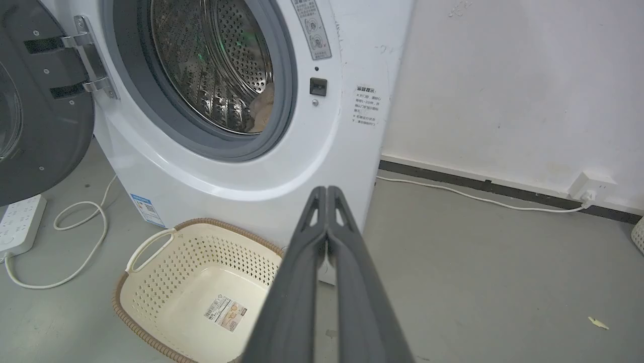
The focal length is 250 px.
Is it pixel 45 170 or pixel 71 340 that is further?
pixel 71 340

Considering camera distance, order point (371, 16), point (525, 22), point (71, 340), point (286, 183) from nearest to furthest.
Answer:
point (371, 16) < point (286, 183) < point (71, 340) < point (525, 22)

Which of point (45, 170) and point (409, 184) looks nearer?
point (45, 170)

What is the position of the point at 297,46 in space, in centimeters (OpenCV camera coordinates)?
(-2.6, -16.3, 30.2)

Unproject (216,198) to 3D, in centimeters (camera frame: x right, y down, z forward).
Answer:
(-21.4, 4.1, 51.5)

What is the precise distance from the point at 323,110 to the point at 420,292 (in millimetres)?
521

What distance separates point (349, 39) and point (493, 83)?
2.089 feet

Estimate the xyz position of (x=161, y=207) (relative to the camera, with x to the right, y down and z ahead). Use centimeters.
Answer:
(-40.1, 7.5, 62.3)

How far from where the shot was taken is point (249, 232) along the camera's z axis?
0.55 metres

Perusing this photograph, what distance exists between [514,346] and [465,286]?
15.0 centimetres

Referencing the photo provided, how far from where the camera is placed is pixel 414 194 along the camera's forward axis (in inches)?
34.21

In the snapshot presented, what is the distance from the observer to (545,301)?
1.925ft

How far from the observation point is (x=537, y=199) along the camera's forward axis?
2.700 ft

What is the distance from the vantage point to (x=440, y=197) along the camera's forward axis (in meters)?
0.86

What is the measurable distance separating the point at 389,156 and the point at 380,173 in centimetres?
7.3

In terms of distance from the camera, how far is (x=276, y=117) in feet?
1.20

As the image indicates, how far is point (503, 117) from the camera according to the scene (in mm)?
725

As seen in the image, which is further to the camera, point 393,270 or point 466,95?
point 466,95

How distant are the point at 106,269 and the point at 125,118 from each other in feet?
1.36

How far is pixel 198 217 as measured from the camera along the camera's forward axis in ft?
1.93

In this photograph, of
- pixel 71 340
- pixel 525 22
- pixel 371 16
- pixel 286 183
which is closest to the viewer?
pixel 371 16

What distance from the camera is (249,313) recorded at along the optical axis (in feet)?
1.80

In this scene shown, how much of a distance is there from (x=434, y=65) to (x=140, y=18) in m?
0.71
